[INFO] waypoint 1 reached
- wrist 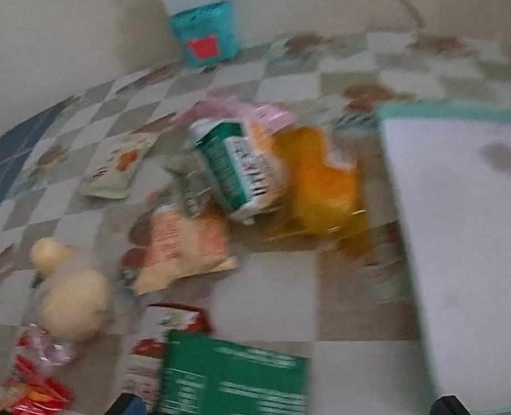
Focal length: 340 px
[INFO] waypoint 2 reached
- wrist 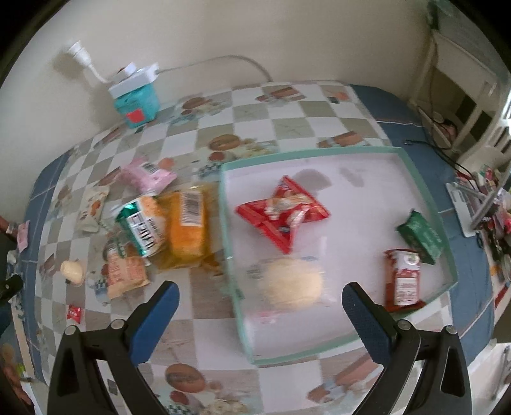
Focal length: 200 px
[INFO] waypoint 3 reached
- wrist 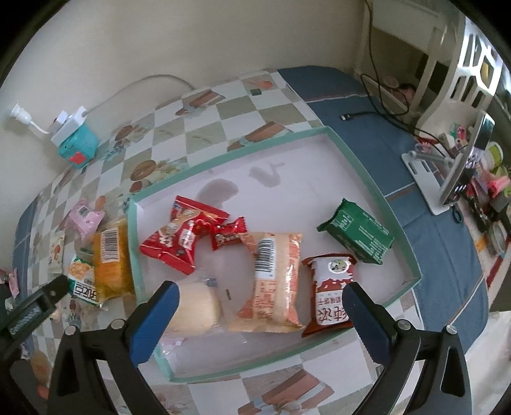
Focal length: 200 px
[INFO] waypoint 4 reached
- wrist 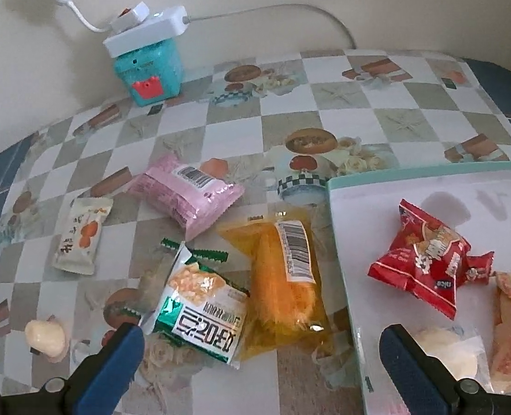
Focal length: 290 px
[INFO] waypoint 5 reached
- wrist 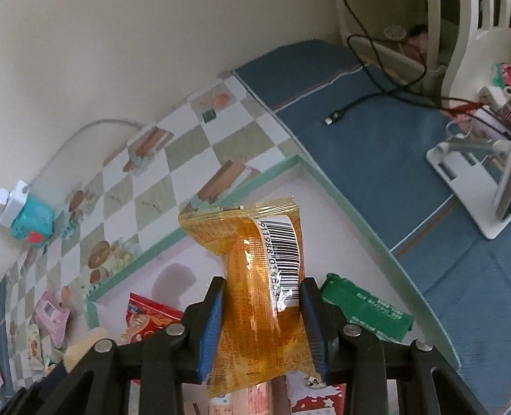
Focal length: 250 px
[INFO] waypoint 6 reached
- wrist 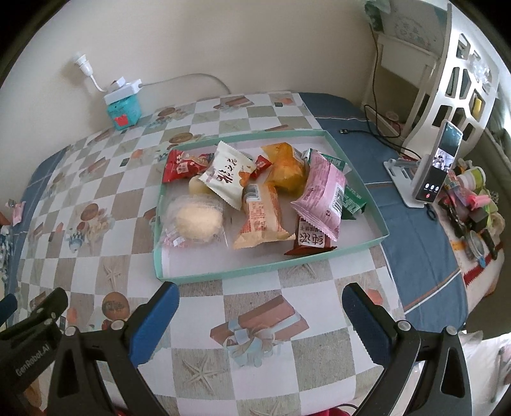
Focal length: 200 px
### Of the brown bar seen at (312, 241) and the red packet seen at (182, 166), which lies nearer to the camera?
The brown bar

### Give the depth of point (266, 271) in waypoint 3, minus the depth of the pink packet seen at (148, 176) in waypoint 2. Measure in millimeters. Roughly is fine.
-74 millimetres

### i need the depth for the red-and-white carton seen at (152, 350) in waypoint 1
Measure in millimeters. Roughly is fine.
173 millimetres

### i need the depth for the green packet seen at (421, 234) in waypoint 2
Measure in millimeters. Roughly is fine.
187 millimetres

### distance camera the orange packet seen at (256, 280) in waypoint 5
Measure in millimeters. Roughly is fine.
108 millimetres

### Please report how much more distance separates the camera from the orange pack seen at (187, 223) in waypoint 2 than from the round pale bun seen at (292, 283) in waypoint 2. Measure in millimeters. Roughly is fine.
35 millimetres

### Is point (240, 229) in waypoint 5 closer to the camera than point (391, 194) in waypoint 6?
Yep

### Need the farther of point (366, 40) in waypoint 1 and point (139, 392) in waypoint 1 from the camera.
Point (366, 40) in waypoint 1

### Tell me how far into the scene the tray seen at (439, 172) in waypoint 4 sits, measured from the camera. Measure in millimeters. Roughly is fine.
220 millimetres

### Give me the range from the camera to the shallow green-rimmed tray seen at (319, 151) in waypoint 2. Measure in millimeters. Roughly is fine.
245 millimetres

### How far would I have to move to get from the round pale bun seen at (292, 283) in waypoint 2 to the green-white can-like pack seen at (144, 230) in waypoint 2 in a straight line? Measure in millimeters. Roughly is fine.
161 millimetres

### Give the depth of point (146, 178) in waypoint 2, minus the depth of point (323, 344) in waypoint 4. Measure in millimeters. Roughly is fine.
50 millimetres

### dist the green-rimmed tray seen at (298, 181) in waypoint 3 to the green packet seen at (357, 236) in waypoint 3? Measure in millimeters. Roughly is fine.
102 millimetres

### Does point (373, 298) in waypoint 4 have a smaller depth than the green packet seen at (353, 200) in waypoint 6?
Yep

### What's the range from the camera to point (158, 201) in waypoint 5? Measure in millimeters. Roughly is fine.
294 millimetres

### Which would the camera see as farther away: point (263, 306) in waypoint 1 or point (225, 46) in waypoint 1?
Point (225, 46) in waypoint 1

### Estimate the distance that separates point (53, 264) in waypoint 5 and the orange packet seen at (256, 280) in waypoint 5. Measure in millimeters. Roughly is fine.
438 millimetres

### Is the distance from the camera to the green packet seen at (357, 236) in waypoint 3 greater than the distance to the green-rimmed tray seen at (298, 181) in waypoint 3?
Nope

